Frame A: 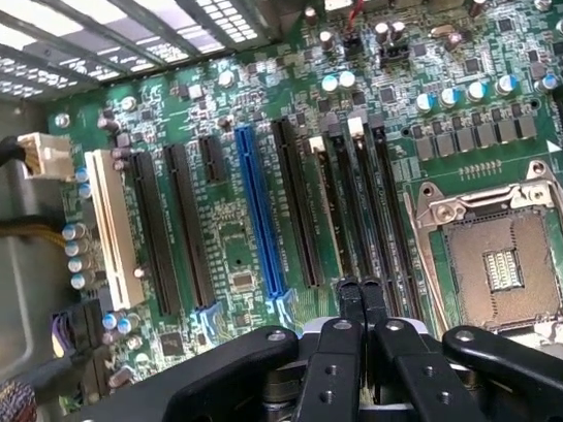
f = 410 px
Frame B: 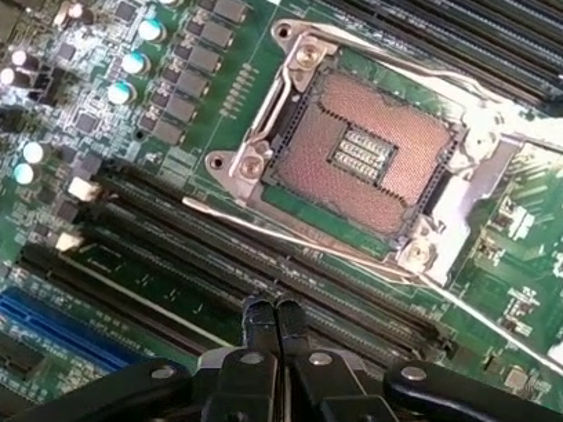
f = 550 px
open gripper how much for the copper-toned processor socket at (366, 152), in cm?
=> 5.6 cm
